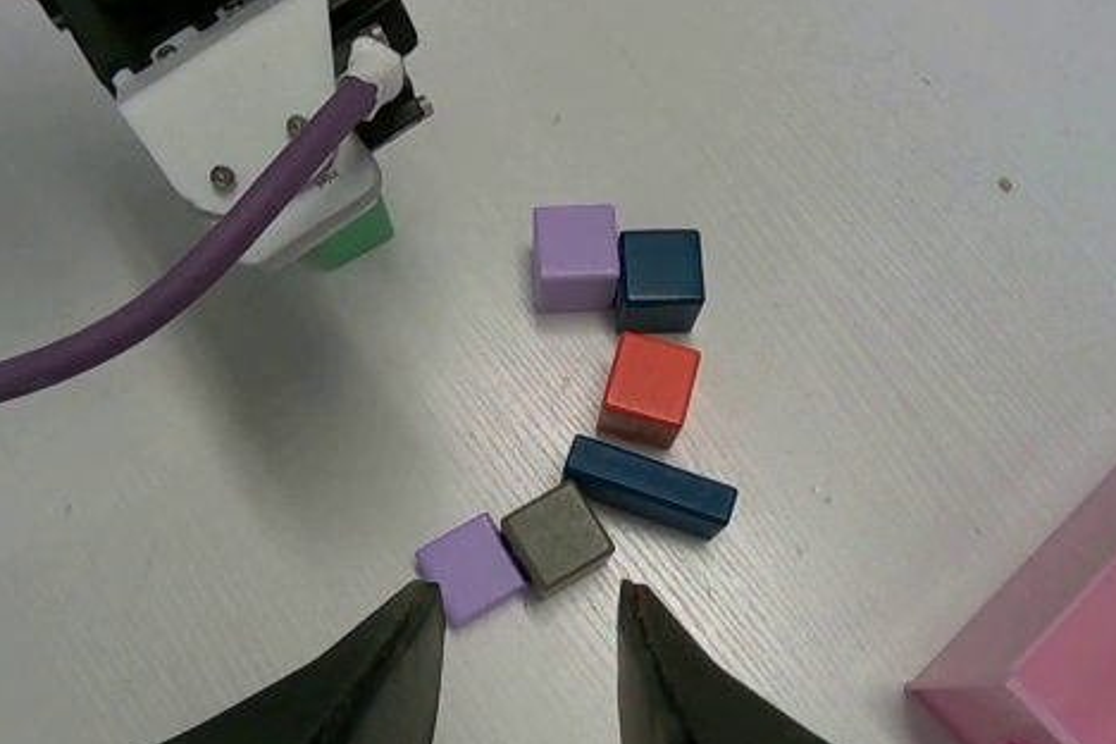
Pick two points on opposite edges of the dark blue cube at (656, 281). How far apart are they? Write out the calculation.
True size ~ 2.9 cm
Opposite edges: (621, 281), (702, 281)
Size in pixels = 702 - 621 = 81 px
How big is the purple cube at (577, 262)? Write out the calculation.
True size ~ 3.8 cm
Opposite edges: (577, 206), (577, 311)
Size in pixels = 311 - 206 = 105 px
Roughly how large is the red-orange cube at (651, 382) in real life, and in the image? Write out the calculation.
True size ~ 3.6 cm
Opposite edges: (636, 439), (663, 342)
Size in pixels = sqrt((663 - 636)**2 + (439 - 342)**2) = 101 px
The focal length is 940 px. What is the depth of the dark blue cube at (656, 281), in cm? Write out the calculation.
Depth = focal length * true size / size in pixels = 940 * 2.9 / 81 = 33.7 cm
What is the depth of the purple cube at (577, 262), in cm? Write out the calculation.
Depth = focal length * true size / size in pixels = 940 * 3.8 / 105 = 34.0 cm
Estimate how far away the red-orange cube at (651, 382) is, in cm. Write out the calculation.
Depth = focal length * true size / size in pixels = 940 * 3.6 / 101 = 33.5 cm
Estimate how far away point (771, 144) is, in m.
0.385
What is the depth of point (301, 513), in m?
0.343
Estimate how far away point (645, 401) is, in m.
0.327
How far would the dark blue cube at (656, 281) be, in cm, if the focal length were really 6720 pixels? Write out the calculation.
Depth = focal length * true size / size in pixels = 6720 * 2.9 / 81 = 240.6 cm
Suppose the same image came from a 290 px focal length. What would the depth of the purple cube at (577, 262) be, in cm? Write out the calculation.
Depth = focal length * true size / size in pixels = 290 * 3.8 / 105 = 10.5 cm
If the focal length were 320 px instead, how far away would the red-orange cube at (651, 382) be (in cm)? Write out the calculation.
Depth = focal length * true size / size in pixels = 320 * 3.6 / 101 = 11.4 cm
